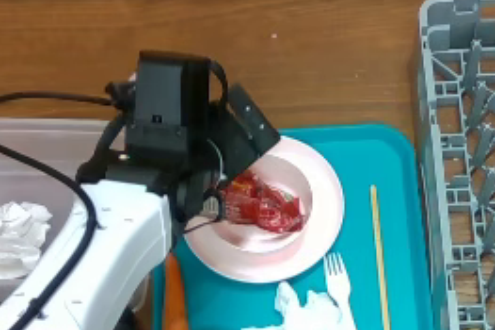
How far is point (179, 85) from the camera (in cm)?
66.4
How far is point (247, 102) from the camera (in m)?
0.81
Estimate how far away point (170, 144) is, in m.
0.68
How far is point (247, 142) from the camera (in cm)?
79.6
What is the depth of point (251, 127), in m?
0.81
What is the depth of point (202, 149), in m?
0.74
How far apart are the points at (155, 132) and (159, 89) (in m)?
0.03
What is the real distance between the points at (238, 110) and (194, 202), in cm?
17.7
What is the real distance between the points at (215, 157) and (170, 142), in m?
0.09
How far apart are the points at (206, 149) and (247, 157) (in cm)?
5.7
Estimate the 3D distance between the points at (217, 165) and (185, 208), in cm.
13.7
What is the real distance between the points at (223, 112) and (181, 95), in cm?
12.4
